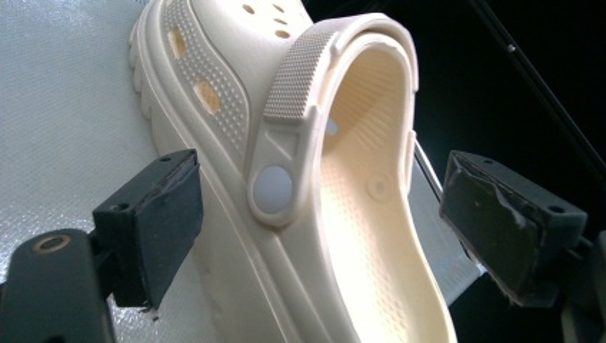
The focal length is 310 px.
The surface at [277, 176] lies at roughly 0.11 metres from the camera.
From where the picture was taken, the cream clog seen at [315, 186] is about 0.10 metres away.
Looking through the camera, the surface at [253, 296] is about 0.11 metres away.
